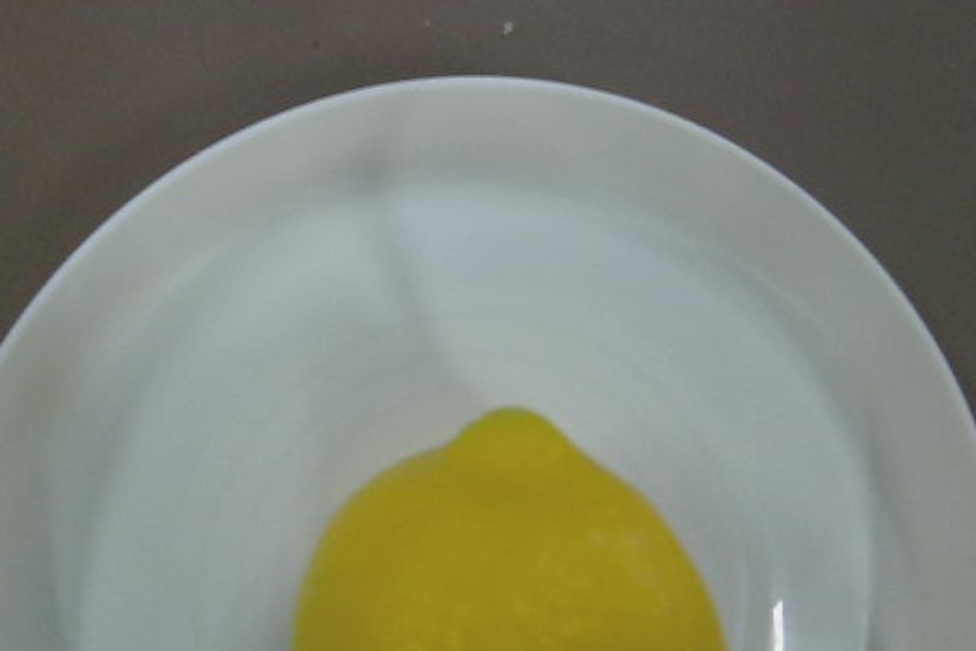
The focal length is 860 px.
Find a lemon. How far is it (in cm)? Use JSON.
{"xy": [510, 568], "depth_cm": 13.8}
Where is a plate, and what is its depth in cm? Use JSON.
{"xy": [205, 345], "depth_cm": 16.0}
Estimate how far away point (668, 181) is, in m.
0.17
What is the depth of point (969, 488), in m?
0.16
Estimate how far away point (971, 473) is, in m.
0.16
